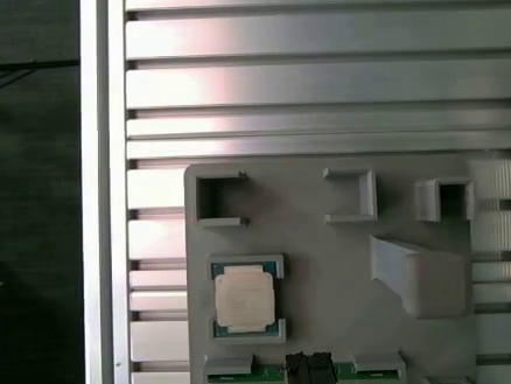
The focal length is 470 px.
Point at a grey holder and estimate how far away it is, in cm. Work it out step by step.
Location: (432, 285)
Edges: (410, 315), (425, 250)
Size in the image = sqrt((425 - 410)**2 + (315 - 250)**2) = 67 px
True size ~ 3.1 cm
Distance from the camera = focal length * true size / size in the image = 470 * 3.1 / 67 = 21.7 cm
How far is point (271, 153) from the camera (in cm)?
36.5
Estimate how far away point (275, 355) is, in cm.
35.3
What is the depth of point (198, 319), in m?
0.355
